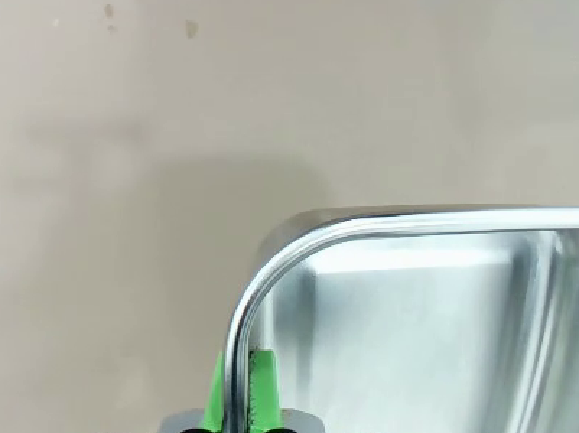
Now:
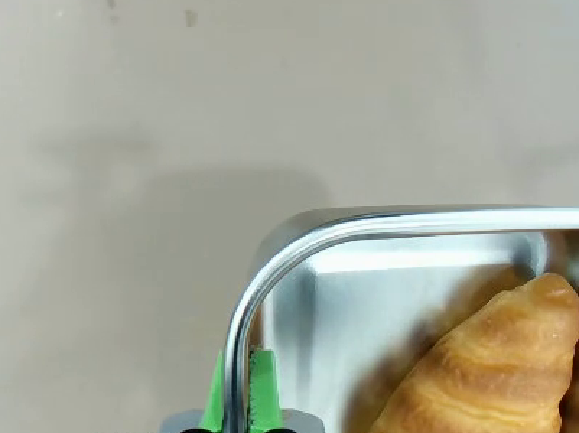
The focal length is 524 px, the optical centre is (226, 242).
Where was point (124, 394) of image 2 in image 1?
[121, 409]
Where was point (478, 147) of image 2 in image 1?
[481, 164]
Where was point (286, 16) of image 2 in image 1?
[290, 27]
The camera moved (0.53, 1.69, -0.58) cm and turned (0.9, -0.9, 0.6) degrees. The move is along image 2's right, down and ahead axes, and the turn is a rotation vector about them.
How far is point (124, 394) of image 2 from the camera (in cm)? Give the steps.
In image 1: (121, 409)
Lens distortion: too large to triangulate
Depth ≈ 38.3 cm
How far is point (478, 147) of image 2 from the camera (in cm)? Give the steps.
In image 1: (481, 164)
Lens distortion: too large to triangulate
Depth ≈ 36.9 cm
